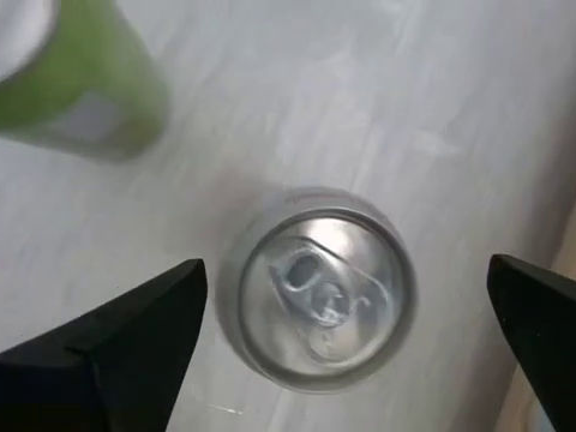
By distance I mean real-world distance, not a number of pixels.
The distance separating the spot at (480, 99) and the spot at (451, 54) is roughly 0.034 m.
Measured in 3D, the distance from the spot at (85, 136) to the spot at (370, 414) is 0.224 m.
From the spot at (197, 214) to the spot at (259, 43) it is 0.105 m.
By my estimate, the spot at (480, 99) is 0.245 m from the camera.
